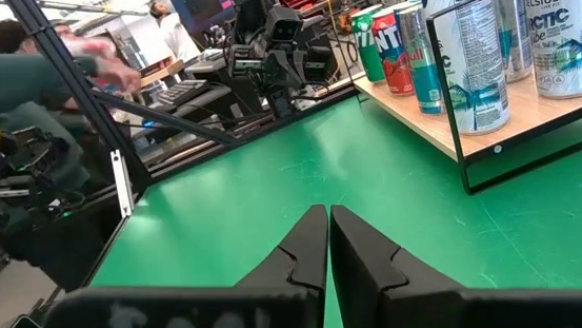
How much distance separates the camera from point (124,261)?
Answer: 53.6 cm
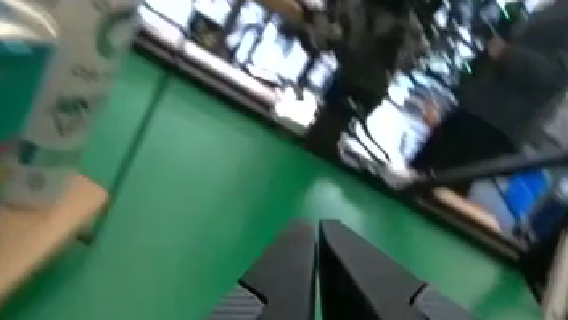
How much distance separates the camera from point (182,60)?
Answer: 79.8 cm
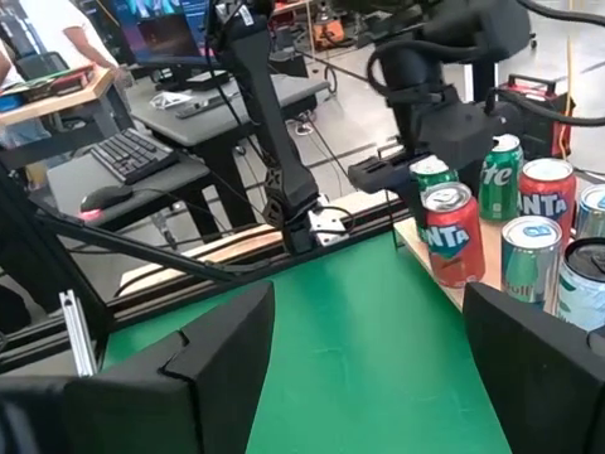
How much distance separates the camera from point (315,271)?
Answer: 70.7 cm
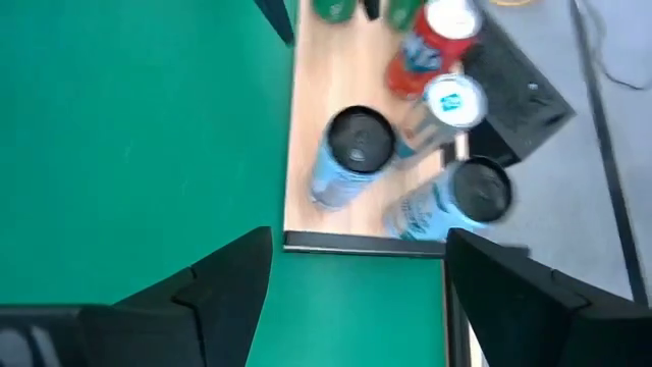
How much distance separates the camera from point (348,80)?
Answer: 42.8 cm
